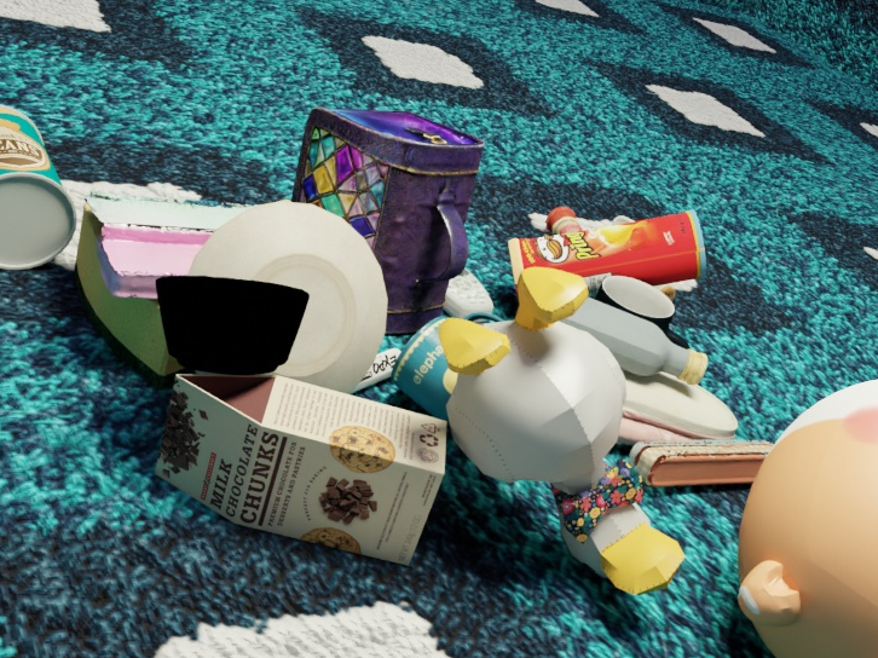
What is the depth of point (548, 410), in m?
0.82
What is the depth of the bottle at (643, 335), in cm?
113.3
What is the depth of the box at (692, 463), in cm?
109.3
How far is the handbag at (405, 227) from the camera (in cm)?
116.0
